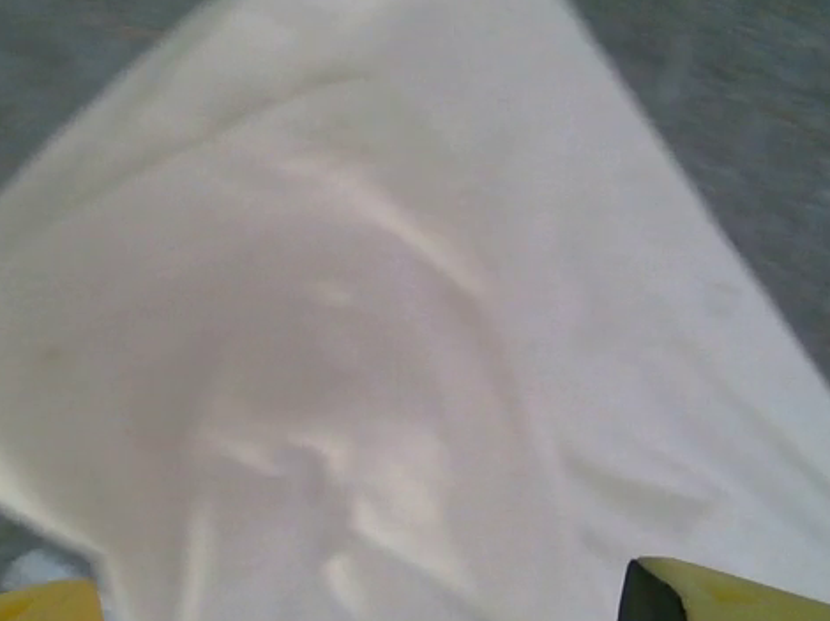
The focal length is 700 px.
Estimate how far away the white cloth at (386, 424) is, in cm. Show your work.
Actual size: about 18.0 cm
Edge pixels: (119, 604), (703, 211)
Apparent size = sqrt((703 - 119)^2 + (604 - 211)^2) = 704 px
Depth = focal length * actual size / apparent size = 700 * 18.0 / 704 = 17.9 cm
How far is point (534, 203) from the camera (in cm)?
17.4
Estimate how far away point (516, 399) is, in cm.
17.9
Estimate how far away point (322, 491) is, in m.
0.169
